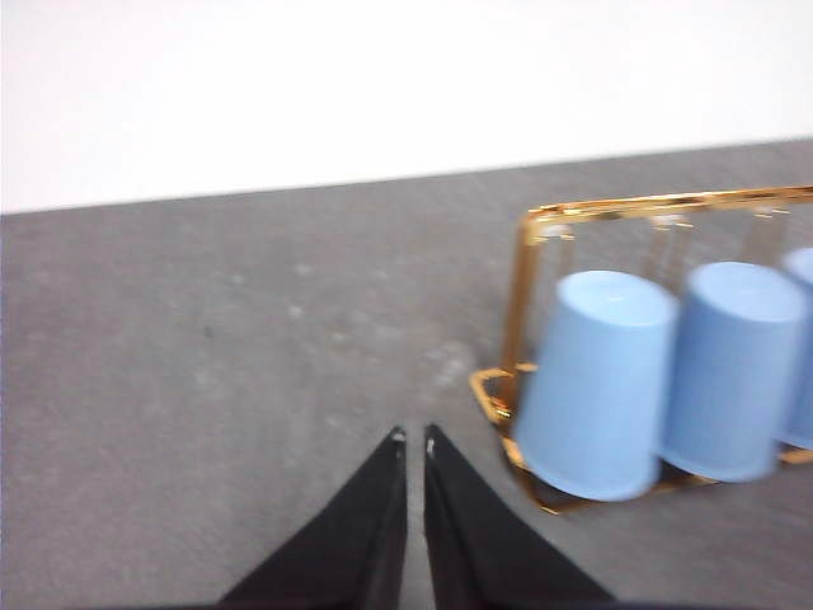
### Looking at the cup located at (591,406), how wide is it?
0.071 m

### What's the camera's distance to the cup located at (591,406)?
0.303 m

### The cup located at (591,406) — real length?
0.126 m

